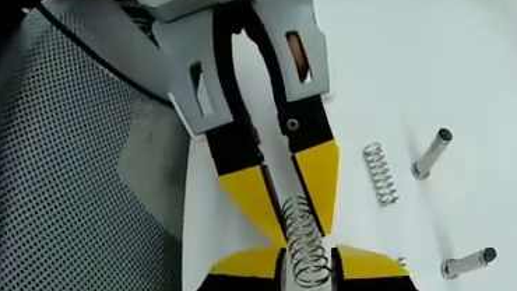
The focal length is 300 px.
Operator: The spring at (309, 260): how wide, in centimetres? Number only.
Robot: 1.6
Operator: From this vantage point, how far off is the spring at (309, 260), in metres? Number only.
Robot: 0.118
